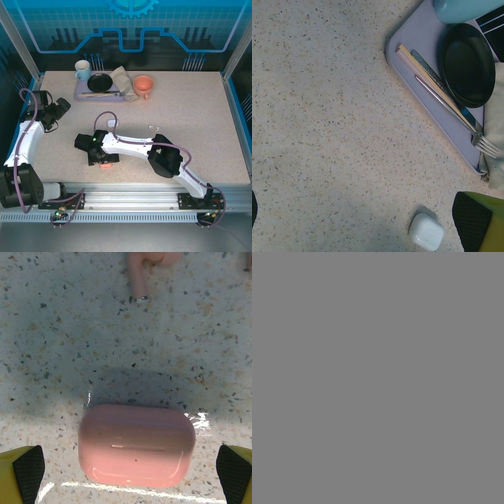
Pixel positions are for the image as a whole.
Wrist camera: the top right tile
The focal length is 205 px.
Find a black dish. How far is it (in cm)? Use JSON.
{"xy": [467, 63], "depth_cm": 36.9}
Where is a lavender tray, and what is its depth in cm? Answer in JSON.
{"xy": [424, 34], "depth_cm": 33.4}
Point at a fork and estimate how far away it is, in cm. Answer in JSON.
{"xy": [484, 143], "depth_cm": 38.2}
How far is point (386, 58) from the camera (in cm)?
30.1
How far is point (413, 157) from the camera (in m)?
0.319
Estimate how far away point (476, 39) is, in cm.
36.7
